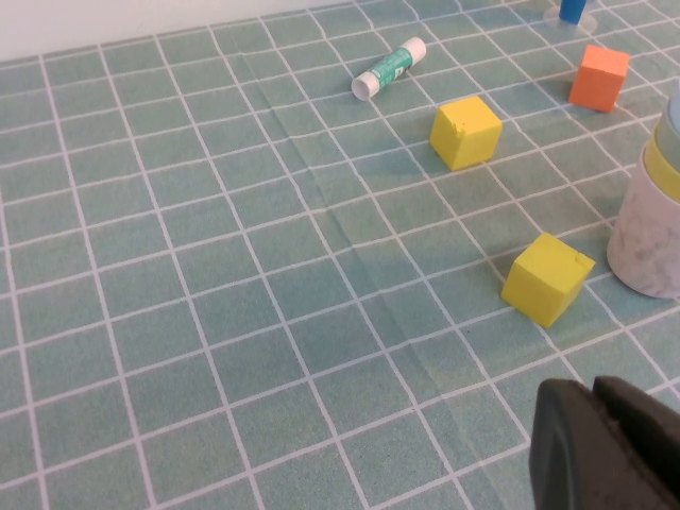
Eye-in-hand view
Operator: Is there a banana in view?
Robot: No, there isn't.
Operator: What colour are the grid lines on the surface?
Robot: The grid lines are white.
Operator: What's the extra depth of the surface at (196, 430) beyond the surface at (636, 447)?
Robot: Approximately 0.25 m
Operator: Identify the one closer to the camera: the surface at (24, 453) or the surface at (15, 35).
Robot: The surface at (24, 453)
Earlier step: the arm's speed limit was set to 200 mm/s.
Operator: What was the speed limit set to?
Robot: The speed limit was set to 200 mm/s.
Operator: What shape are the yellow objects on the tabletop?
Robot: They are cubes.
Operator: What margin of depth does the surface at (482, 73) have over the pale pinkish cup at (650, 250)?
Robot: Approximately 0.18 m
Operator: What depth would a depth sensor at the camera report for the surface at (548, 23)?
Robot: Approximately 0.62 m
